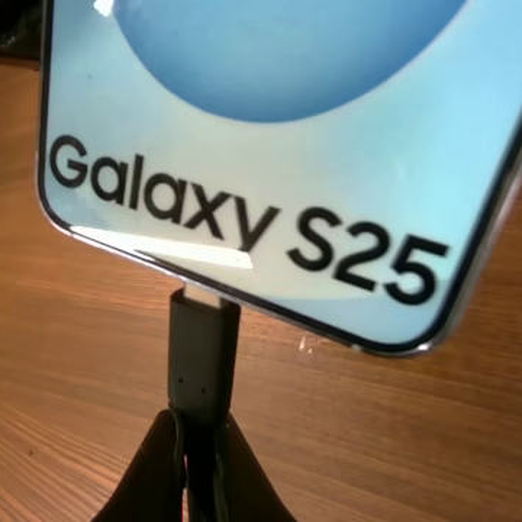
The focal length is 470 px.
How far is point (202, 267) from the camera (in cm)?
7.0
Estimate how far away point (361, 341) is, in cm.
6.2
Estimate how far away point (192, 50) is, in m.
0.06
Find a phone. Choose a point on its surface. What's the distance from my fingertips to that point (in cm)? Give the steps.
Where the fingertips would meet: pixel (195, 432), depth ≈ 9.5 cm
Phone: pixel (290, 138), depth ≈ 6.0 cm
Forward = object depth - fingertip depth = 6.0 - 9.5 = -3.5 cm
Right of the fingertips ≈ 1.2 cm
Down from the fingertips ≈ -5.0 cm
Total distance = sqrt(forward^2 + right^2 + down^2) = sqrt((-3.5)^2 + 1.2^2 + (-5.0)^2) = 6.2 cm
